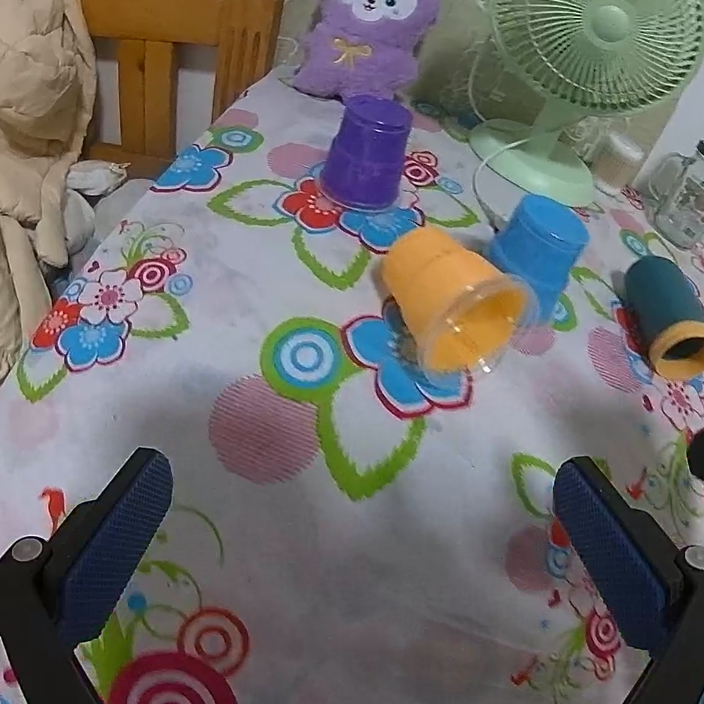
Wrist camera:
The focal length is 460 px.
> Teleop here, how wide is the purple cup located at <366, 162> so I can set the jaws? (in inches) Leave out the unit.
2.3
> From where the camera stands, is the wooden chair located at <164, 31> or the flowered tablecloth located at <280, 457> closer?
flowered tablecloth
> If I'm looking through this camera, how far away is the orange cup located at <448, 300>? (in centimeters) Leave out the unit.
23.3
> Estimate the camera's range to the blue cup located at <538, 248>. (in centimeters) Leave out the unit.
27.9
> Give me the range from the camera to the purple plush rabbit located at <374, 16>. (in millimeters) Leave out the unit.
427
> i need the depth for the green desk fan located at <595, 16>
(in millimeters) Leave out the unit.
290
